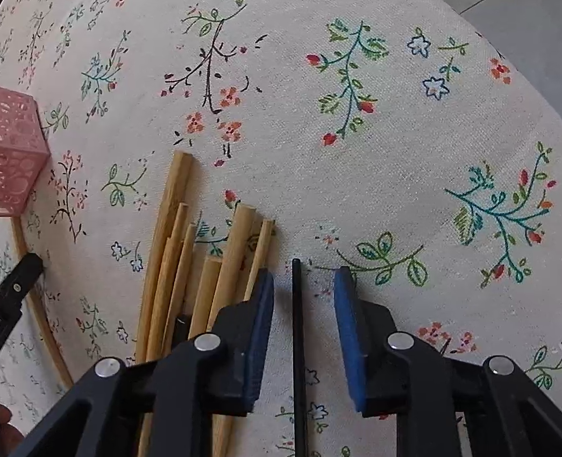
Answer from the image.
Prompt: Checking: how far is the point at 48,125 from my camera right now? Give it in inches.
Response: 7.3

Prompt: Checking: how far is the point at 358,65 from my camera right now? Give it in inches.
Response: 4.6

Prompt: Checking: how far is the point at 318,230 from my camera right now? Give it in inches.
Response: 5.0

Prompt: Checking: how far is the point at 338,144 from my camera right now? Give it in inches.
Response: 4.8

Prompt: Checking: how far is the point at 54,333 from my camera right now? Give it in inches.
Response: 7.6

Prompt: Checking: how far is the point at 428,311 from my camera right now? Give it in inches.
Response: 4.5

Prompt: Quick check: how far is the point at 48,125 from the point at 358,65? Give it in inches.
Response: 8.2

Prompt: Determine whether the point at 140,406 is positioned at a distance of less than 1 inch from the camera. Return a boolean.
Response: False

